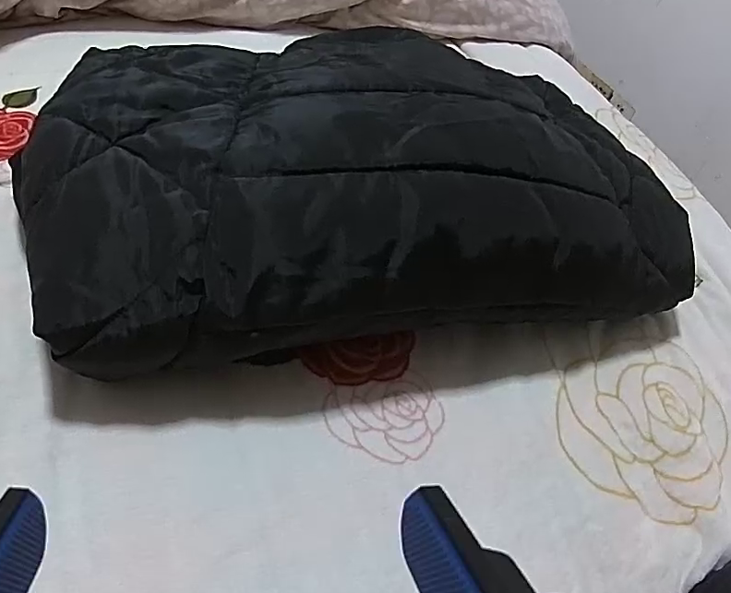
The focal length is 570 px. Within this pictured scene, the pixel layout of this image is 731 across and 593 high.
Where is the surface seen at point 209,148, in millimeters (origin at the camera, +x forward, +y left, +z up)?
(283, 79, 79)

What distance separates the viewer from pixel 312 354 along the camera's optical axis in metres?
0.337

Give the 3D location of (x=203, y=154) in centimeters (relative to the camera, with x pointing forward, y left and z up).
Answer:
(28.0, 8.1, 7.5)

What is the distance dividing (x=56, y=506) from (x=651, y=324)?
471 mm

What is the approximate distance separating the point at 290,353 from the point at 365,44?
239 millimetres

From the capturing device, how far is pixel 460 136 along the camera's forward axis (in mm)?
328

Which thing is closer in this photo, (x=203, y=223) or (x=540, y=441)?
(x=203, y=223)

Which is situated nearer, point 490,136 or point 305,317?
point 305,317

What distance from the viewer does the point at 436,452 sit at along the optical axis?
0.320 metres

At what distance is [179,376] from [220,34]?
485 mm

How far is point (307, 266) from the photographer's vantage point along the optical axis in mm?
269

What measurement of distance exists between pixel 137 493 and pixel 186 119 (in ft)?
0.679

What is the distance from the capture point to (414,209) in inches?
11.58

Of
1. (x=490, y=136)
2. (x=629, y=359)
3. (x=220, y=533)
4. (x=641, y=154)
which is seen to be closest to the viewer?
(x=220, y=533)

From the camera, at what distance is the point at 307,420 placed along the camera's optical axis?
0.307 metres

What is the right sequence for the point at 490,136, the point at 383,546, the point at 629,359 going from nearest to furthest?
the point at 383,546 < the point at 490,136 < the point at 629,359

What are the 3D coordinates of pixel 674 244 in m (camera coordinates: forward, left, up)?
(0.423, -0.261, 0.046)

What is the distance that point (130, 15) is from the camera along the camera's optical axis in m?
0.605

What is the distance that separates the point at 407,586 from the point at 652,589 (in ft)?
0.602

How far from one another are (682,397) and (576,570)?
0.639 feet

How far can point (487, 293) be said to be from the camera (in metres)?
0.323

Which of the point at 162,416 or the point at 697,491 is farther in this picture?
the point at 697,491

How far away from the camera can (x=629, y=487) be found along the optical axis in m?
0.347
